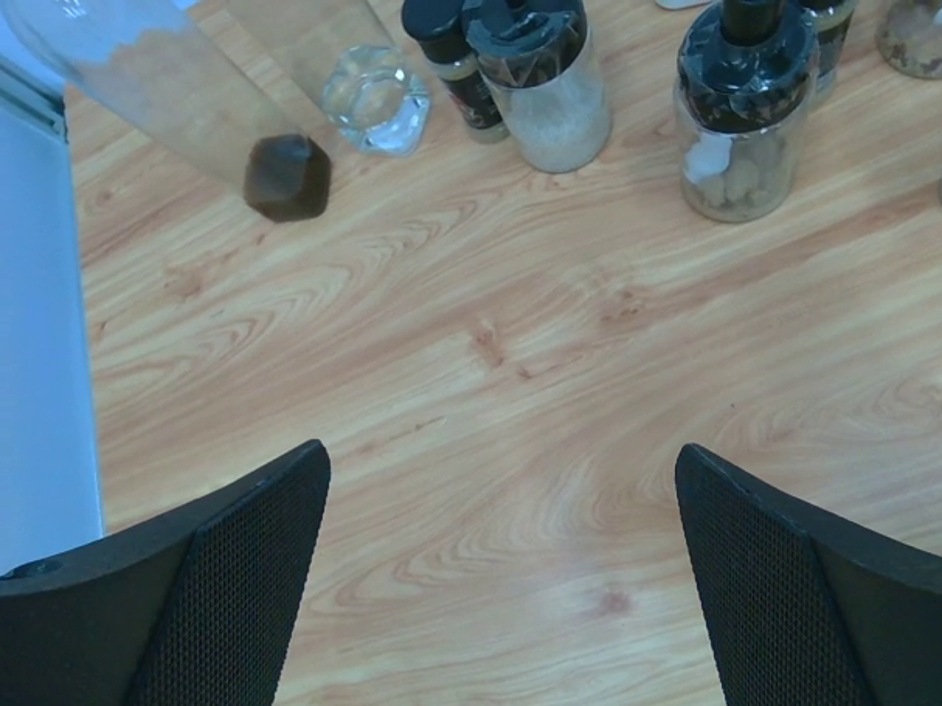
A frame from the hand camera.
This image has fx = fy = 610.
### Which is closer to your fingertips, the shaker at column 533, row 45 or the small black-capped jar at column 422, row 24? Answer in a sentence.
Comparing distances from the fingertips to the shaker at column 533, row 45 and to the small black-capped jar at column 422, row 24, the shorter one belongs to the shaker.

